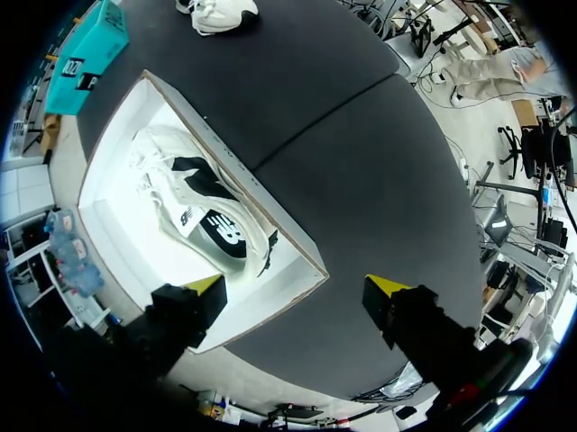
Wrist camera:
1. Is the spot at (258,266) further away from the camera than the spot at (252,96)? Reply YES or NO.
NO
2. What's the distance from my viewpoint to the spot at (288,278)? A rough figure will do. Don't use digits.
Two hundred seventy millimetres
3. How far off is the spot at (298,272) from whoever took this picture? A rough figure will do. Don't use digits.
Two hundred sixty-three millimetres
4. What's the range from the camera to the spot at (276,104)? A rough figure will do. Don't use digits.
Two hundred sixty-two millimetres
